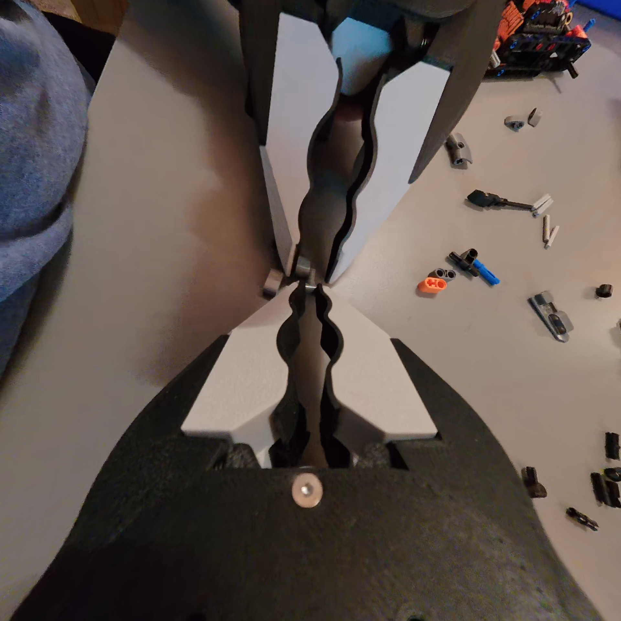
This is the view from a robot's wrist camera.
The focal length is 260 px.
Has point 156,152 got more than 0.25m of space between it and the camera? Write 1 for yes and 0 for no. 0
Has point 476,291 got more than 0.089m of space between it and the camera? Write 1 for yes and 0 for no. 1
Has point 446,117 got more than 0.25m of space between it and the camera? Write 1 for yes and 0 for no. 0
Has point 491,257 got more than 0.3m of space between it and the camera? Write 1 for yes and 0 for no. 0
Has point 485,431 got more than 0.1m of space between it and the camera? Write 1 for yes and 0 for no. 0
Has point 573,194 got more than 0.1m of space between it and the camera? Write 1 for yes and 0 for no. 1
